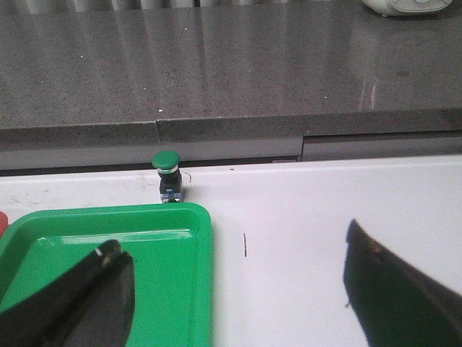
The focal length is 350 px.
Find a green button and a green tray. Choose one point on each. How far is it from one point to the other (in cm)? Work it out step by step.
Green button: pixel (167, 159), depth ≈ 48.8 cm
Green tray: pixel (167, 236), depth ≈ 47.4 cm
Difference in the image plane ≈ 10.3 cm
Depth difference = 48.8 − 47.4 = 1.4 cm
Straight-line distance = √(difference in the image plane² + depth difference²) = √(10.3² + 1.4²) = 10.4 cm
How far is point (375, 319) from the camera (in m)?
0.095
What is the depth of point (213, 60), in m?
0.711
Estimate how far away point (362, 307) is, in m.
0.103
